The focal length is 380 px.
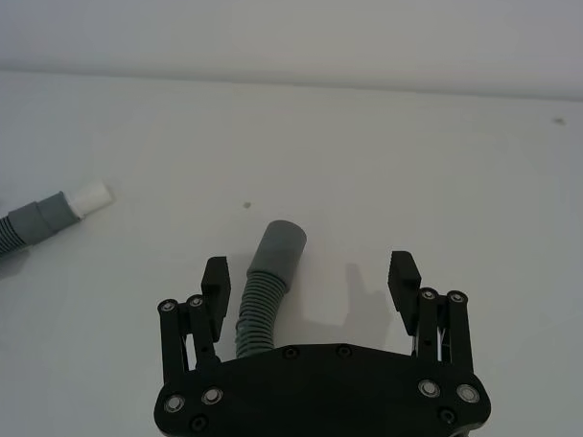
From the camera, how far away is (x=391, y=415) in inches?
3.81

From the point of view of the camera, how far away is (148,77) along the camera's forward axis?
41.3 centimetres

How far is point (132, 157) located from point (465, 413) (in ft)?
1.007

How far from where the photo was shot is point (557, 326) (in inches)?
8.30

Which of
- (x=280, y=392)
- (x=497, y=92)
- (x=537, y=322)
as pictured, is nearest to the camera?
(x=280, y=392)

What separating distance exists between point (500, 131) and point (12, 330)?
15.16 inches

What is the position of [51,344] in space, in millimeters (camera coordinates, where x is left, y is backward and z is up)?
(144, -225, -76)

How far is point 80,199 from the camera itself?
27.9 cm

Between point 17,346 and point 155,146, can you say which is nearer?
point 17,346

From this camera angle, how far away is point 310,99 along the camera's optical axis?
360 mm

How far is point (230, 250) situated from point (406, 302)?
0.137 metres

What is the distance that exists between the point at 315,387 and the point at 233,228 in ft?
0.575

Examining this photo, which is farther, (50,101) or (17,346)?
(50,101)

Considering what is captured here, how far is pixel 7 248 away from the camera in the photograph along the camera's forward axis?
0.849 ft

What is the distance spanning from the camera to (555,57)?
32.1cm

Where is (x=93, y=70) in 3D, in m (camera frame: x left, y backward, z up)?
(0.221, -0.419, 0.165)

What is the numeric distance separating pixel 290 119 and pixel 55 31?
0.276m

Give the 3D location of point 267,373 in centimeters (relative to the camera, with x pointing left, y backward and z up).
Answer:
(0.7, -11.0, -4.6)

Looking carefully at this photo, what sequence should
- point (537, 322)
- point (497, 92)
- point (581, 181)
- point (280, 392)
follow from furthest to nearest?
point (497, 92) → point (581, 181) → point (537, 322) → point (280, 392)

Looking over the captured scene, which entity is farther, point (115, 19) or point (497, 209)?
point (115, 19)

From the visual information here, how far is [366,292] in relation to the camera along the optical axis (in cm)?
23.3

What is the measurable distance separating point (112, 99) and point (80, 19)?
9.0 cm

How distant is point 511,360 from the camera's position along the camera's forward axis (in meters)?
0.202
